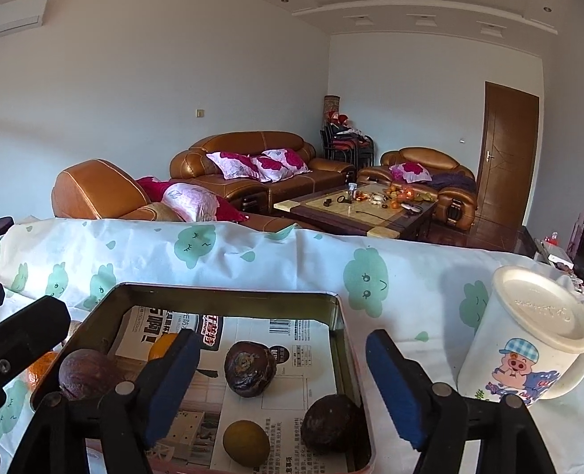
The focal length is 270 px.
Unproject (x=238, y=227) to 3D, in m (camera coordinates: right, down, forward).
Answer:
(-0.062, -0.011, 0.317)

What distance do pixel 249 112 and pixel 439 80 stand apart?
2.834m

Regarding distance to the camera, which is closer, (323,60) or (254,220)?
(254,220)

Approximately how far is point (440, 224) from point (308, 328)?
3172mm

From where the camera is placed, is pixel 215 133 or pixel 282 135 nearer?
pixel 215 133

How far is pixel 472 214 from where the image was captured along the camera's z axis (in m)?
2.631

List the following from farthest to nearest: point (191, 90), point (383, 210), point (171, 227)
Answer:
point (191, 90), point (383, 210), point (171, 227)

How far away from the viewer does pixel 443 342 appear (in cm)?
21.3

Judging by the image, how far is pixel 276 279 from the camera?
0.249m

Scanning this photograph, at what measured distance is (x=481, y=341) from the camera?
15.0 cm

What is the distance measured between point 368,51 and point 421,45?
897 mm

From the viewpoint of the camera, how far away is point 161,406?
0.206ft

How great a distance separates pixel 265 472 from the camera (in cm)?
11.3

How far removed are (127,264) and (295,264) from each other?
0.185 meters

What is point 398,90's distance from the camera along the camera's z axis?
3.587 metres

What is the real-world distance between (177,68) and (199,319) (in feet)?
9.389

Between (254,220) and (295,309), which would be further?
(254,220)

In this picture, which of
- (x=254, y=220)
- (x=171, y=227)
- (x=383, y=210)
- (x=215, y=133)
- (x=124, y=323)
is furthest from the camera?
(x=215, y=133)

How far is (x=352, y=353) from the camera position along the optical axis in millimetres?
153

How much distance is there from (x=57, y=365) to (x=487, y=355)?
29.2cm

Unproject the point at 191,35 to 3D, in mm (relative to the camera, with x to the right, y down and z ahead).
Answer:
(-1015, -2160, 2154)

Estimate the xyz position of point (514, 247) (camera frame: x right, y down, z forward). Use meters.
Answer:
(2.789, 0.059, 2.578)

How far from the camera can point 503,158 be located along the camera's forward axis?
2.978 m
